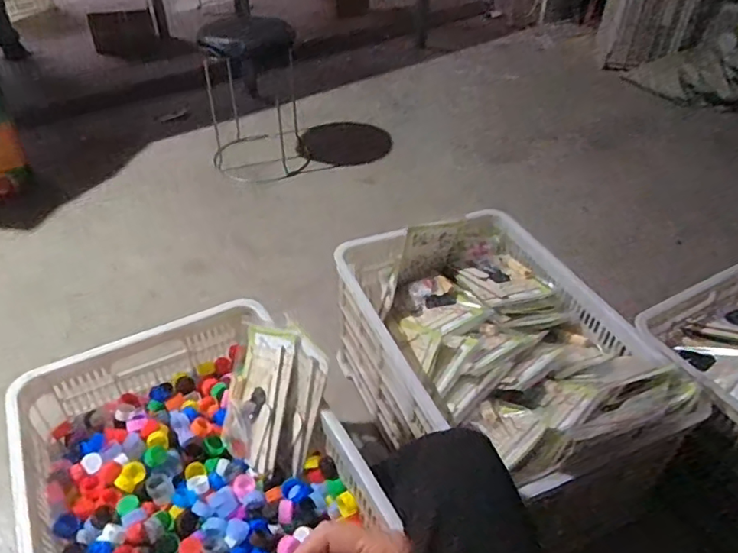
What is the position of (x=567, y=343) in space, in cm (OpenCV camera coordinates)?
(37.2, 12.6, 106.2)

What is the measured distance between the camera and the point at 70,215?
5.592ft

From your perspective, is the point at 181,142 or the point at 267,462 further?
the point at 181,142

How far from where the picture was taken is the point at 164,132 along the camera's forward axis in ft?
6.76

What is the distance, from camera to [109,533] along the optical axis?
762mm

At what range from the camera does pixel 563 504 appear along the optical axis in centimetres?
109.1

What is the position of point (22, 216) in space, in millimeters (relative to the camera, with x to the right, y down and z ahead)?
(-1116, -193, 1771)

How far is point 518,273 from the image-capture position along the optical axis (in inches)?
46.04

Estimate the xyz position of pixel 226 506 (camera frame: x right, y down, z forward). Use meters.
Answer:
(-0.212, 0.342, 0.835)

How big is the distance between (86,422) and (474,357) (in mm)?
668

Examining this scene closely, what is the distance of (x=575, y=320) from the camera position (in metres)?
1.08

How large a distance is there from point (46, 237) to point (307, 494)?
1.22 metres

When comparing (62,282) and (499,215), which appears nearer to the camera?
(499,215)

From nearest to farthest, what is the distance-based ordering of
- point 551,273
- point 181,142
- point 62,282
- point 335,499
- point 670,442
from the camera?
point 335,499, point 670,442, point 551,273, point 62,282, point 181,142

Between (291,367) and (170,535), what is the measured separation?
0.28 meters

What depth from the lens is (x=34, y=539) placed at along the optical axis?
2.240ft

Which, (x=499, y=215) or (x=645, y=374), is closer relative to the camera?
(x=645, y=374)

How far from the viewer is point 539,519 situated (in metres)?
1.11

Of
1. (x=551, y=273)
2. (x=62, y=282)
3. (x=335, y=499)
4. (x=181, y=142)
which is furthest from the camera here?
(x=181, y=142)

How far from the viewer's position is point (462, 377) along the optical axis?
93.2 centimetres

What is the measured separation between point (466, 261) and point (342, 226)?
2.353 ft

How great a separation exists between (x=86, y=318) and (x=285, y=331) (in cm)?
71.9

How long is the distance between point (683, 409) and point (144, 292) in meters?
1.22
